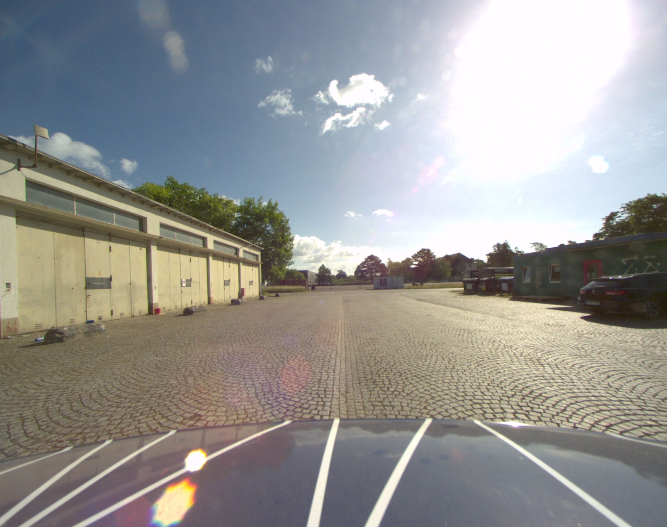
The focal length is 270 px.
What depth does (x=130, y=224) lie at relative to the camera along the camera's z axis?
13.7m

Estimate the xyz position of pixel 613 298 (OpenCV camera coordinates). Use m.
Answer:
(8.97, 1.11, 8.53)

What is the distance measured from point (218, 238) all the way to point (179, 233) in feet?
15.6

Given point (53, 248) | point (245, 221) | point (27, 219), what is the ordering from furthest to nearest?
point (245, 221), point (53, 248), point (27, 219)

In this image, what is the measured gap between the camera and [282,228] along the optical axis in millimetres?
35695

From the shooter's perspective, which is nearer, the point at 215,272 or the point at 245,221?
the point at 215,272

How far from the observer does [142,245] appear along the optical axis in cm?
1345

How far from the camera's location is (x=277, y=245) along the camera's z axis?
3553 centimetres

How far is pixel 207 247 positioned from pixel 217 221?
12.7 m

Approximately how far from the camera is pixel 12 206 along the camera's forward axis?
7.93 metres

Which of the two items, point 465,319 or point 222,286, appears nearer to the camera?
point 465,319

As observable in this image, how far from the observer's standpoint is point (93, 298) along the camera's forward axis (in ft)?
34.8

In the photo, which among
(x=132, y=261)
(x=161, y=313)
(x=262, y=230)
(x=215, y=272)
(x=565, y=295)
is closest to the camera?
(x=132, y=261)

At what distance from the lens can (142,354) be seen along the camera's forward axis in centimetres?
636

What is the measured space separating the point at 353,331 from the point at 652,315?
31.0 feet

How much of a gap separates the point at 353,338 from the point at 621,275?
46.3ft

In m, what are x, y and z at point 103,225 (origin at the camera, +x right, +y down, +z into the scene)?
(-9.41, -1.54, 11.45)

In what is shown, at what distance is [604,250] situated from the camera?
13.1 meters

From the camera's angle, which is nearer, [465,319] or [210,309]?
[465,319]

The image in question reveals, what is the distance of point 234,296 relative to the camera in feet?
79.2

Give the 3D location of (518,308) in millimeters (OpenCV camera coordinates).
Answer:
(9693, 2394, 14005)

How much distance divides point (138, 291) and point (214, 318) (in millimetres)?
3825

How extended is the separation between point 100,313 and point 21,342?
10.1 feet
